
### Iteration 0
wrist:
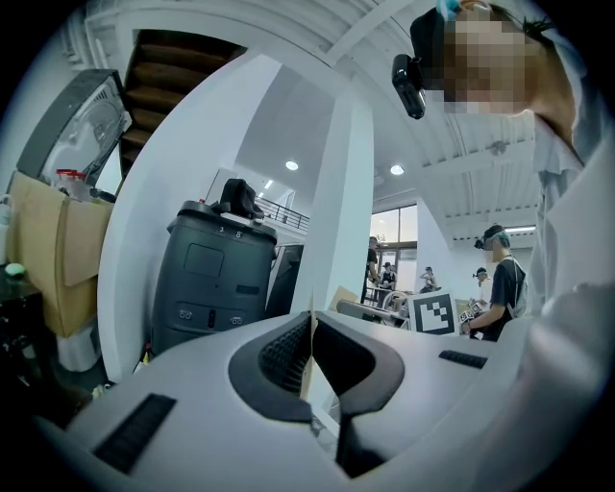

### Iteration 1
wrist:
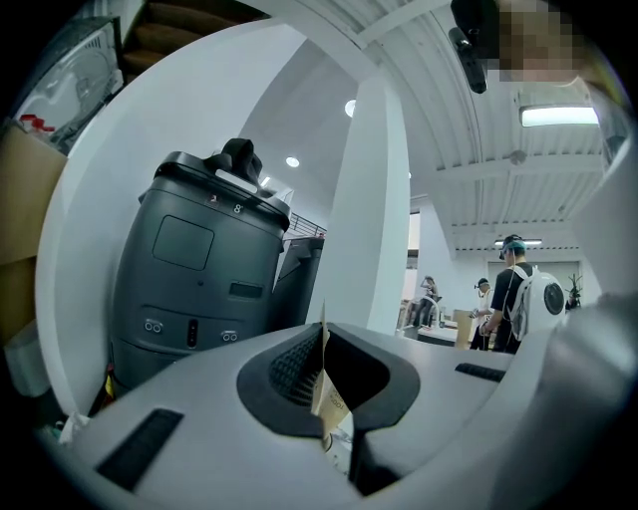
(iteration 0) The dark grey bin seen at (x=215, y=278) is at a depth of 56 cm.
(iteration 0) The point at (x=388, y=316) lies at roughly 18 cm from the camera.
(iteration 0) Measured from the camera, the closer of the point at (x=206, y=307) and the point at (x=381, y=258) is the point at (x=206, y=307).
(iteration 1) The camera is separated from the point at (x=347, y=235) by 48 cm.
